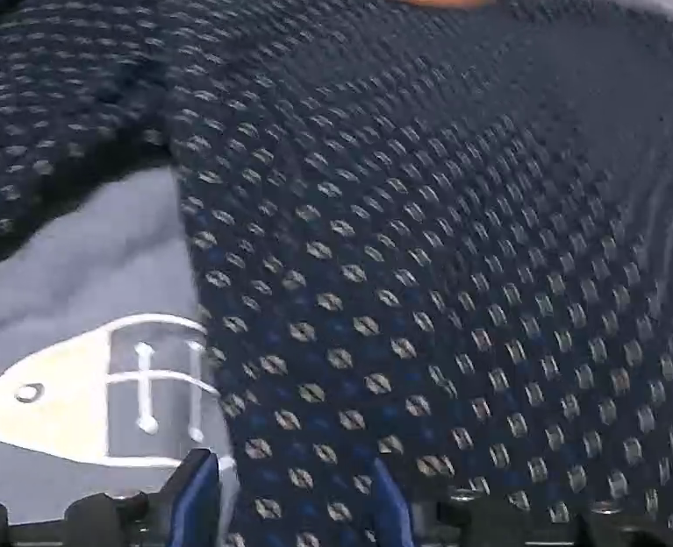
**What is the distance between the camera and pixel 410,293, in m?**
0.20

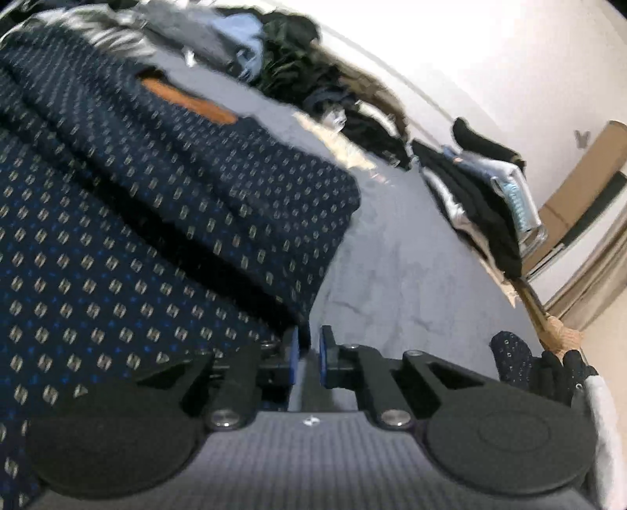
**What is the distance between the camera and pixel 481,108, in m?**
1.24

